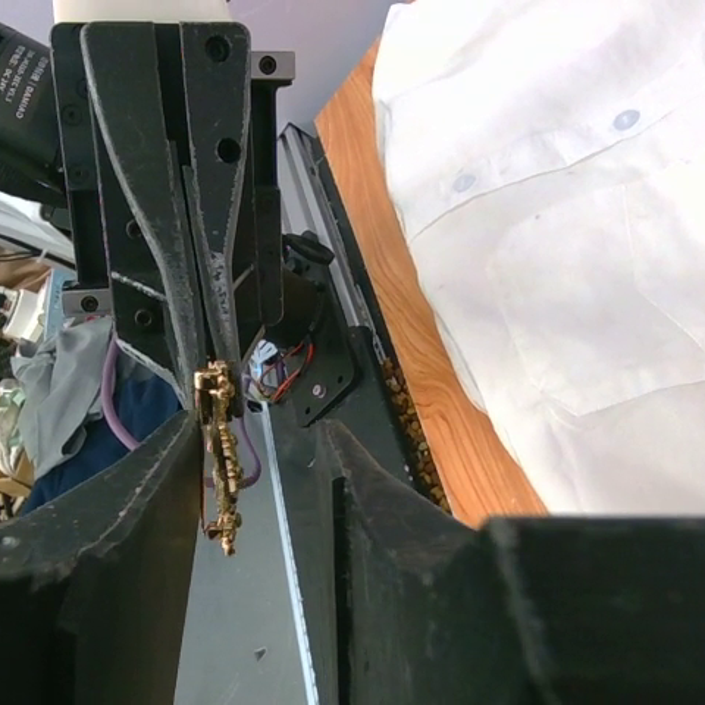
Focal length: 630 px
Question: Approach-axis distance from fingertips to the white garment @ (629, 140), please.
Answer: around 7.9 in

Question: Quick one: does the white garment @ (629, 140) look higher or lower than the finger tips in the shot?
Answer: higher

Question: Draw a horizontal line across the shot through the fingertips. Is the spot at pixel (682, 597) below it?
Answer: yes

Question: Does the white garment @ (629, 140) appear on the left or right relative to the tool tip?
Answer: right

